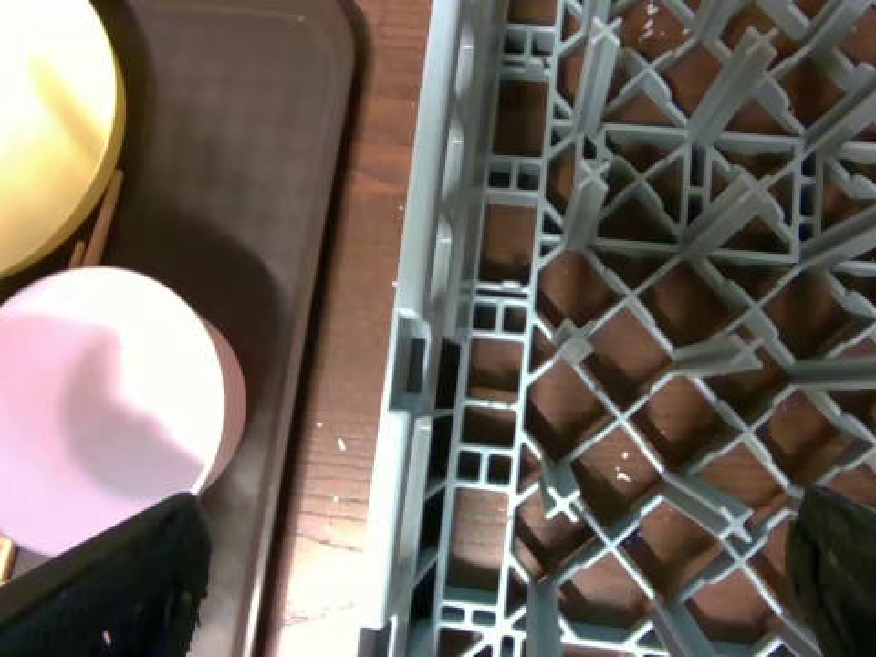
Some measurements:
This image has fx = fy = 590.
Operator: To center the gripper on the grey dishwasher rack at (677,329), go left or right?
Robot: right
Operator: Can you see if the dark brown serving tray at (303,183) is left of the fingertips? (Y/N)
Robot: Y
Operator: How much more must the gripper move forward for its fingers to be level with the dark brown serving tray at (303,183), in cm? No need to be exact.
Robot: 23 centimeters
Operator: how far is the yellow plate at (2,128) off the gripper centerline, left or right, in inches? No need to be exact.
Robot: left 10 inches
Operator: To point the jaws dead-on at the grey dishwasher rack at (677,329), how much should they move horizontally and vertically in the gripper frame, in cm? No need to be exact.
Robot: right 9 centimeters, down 4 centimeters
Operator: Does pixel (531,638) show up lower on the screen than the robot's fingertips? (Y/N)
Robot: Y
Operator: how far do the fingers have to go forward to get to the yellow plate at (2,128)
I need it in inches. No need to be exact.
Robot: 10 inches
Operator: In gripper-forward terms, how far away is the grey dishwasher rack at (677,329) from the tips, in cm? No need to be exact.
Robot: 18 centimeters
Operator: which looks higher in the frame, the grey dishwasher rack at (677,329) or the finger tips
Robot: the grey dishwasher rack at (677,329)
